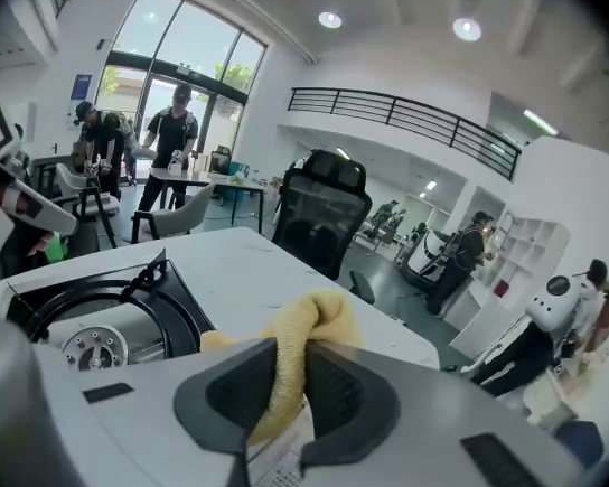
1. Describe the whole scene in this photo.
A gripper is at work over a white table in a bright, high-ceilinged room with tall windows and a railed balcony. A black mesh-backed office chair stands behind the table. Several people in dark clothes are busy around the room, some near desks by the windows and others by white shelves on the right.
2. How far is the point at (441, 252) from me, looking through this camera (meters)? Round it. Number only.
2.4
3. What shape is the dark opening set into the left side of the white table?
It is a round opening with a black rim, set in a squarish black frame.
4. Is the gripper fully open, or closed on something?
Closed on something
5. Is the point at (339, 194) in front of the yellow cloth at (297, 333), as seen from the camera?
No.
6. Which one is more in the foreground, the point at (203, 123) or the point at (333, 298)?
point at (333, 298)
